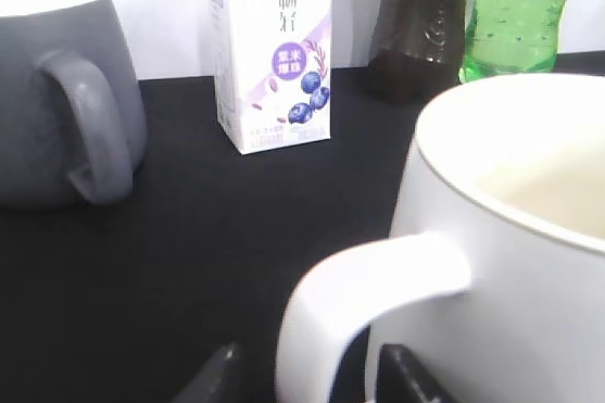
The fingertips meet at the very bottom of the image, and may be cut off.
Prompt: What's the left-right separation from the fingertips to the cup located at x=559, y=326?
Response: 36 millimeters right

